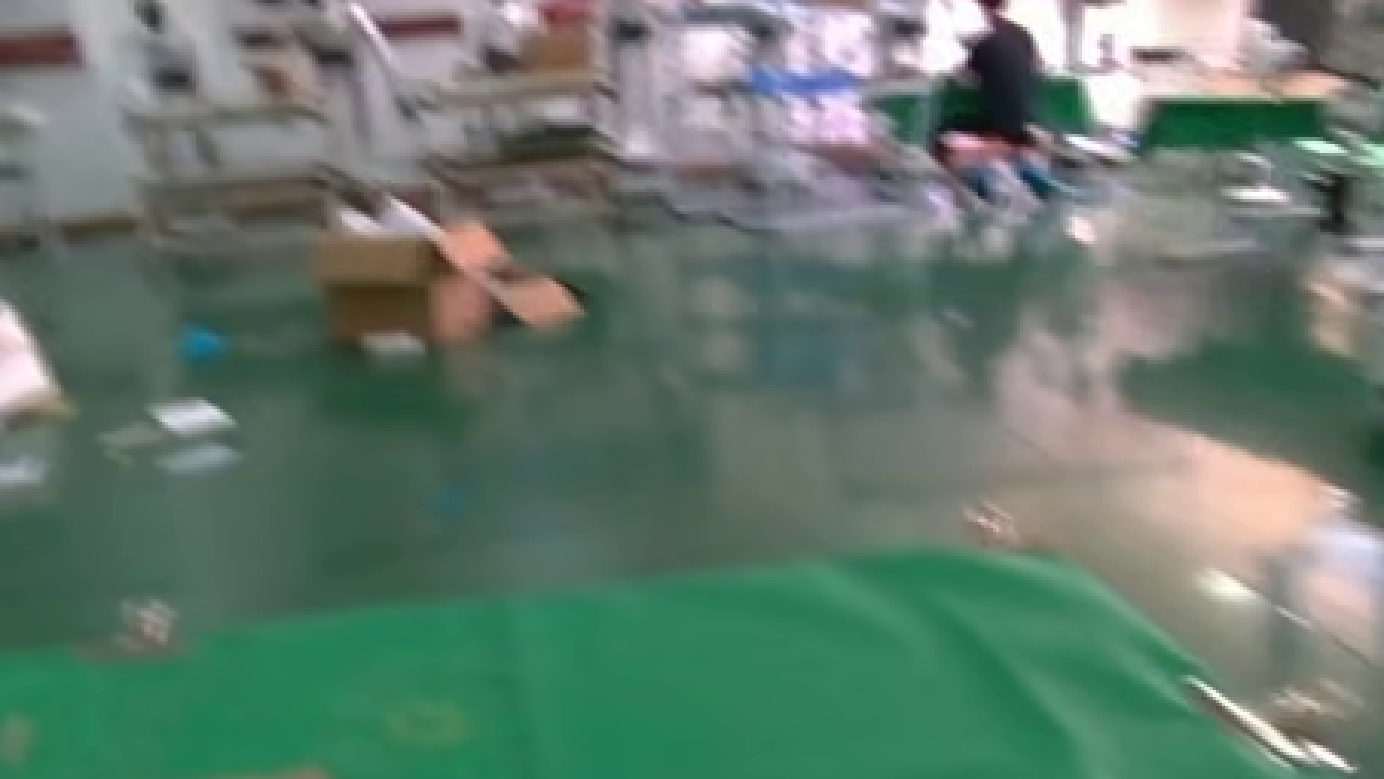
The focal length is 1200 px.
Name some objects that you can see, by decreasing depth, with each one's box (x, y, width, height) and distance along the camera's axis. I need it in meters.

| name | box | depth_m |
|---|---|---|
| open brown cardboard box | [519, 24, 77, 52] | 6.389 |
| open brown cardboard box | [247, 52, 71, 52] | 6.120 |
| open brown cardboard box | [315, 220, 265, 125] | 4.117 |
| white paper sheet | [147, 400, 88, 37] | 3.750 |

